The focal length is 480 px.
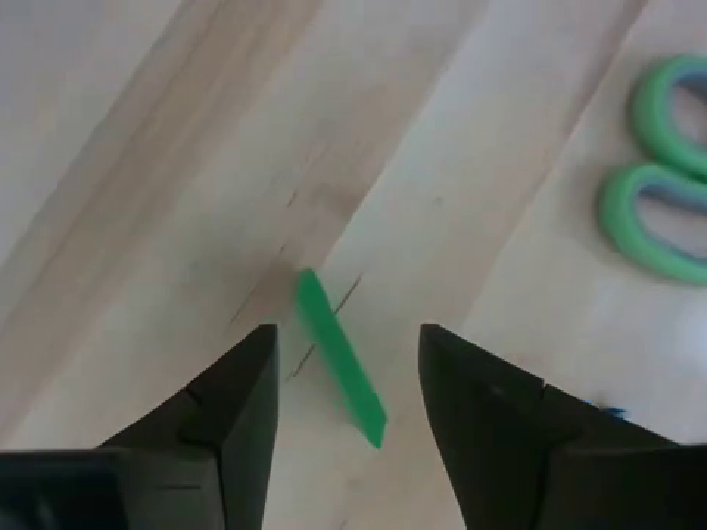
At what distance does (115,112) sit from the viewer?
128 mm

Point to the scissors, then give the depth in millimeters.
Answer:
[701,192], 165 millimeters

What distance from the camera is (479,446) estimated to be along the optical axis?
0.080 meters

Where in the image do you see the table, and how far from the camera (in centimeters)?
(67,178), 12.4 centimeters

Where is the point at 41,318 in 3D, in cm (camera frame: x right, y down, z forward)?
(-8.4, 1.5, 12.2)

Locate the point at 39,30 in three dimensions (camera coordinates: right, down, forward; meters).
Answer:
(-0.087, -0.065, 0.124)

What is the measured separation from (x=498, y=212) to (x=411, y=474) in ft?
0.274

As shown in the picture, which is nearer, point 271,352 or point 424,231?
point 271,352

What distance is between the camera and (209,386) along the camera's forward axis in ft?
0.234

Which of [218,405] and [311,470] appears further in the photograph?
[311,470]

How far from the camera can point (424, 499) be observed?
143 millimetres

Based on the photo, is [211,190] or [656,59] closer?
[211,190]

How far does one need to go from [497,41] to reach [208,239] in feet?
0.363

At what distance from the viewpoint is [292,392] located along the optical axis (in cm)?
13.5

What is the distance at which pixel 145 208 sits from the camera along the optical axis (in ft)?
0.422

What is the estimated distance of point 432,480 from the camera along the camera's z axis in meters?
0.144

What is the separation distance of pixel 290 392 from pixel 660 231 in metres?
0.132

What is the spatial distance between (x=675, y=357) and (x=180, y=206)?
164 mm

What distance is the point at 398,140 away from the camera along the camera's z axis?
14.7 centimetres

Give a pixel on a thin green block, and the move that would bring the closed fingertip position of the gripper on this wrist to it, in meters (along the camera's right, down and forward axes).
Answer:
[338, 357], offset (-0.006, 0.007, 0.023)
